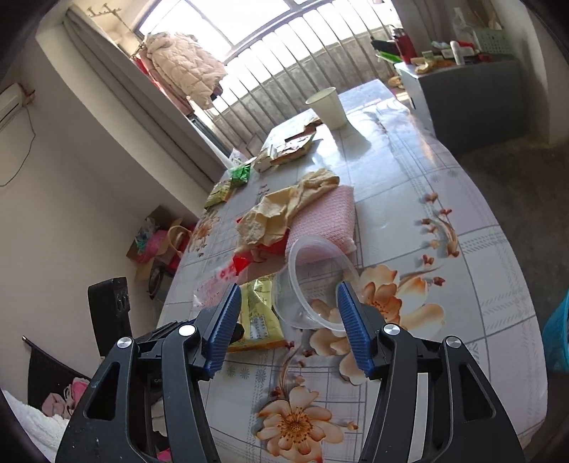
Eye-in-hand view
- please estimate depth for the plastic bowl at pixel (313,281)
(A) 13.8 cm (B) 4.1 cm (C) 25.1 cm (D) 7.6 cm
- C
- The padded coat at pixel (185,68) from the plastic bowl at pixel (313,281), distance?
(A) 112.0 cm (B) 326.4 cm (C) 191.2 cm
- C
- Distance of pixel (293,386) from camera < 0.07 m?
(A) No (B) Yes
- A
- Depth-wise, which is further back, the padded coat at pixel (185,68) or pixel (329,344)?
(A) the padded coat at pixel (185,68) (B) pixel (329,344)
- A
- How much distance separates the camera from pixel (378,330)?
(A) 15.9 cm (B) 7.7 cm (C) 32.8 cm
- B
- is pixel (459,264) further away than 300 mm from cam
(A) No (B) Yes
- A
